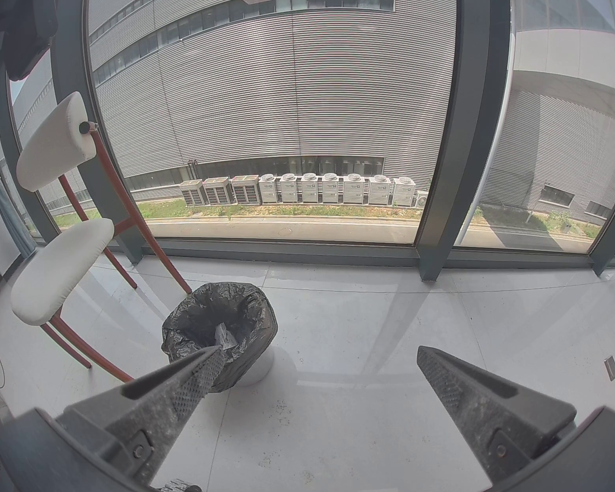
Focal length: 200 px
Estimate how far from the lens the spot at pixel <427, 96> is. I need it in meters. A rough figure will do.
0.49

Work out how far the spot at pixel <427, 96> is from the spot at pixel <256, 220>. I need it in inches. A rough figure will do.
31

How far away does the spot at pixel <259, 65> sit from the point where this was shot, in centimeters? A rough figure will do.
50

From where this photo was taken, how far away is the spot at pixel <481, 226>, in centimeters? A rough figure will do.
73

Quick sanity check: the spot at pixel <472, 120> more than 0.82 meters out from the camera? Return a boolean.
False

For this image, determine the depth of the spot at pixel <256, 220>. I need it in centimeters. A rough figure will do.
88

